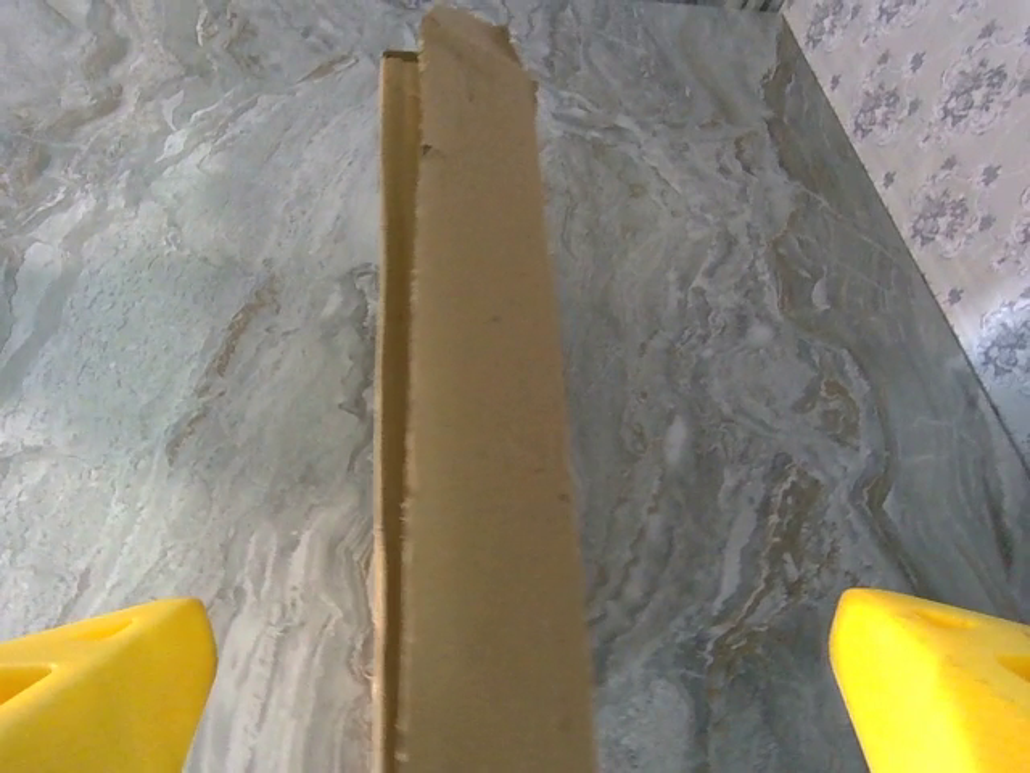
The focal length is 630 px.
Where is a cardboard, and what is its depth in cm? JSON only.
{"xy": [480, 627], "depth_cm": 15.3}
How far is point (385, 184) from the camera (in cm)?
21.9
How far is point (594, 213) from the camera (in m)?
0.455
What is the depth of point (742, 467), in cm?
38.5
